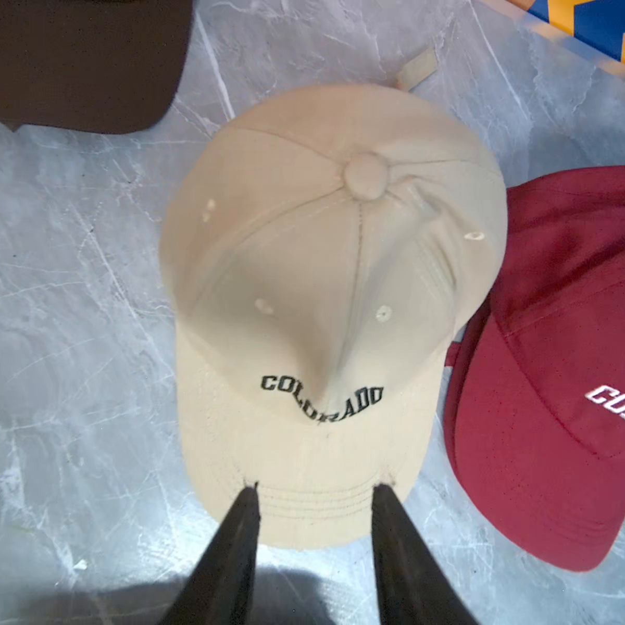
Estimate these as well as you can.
> From which side of the photo should a sideways-moving cover start so that the brown cap seen at 66,63 stays visible longer than the beige cap seen at 334,230, right or left?
right
> Is pulling the brown cap seen at 66,63 to the left in the photo a way to move it away from the beige cap seen at 334,230?
yes
> If the photo is cropped starting at the lower edge, would the beige cap seen at 334,230 be removed before the brown cap seen at 66,63?
yes
> After rotating the image 180 degrees, would the beige cap seen at 334,230 be shown lower than the brown cap seen at 66,63?
no
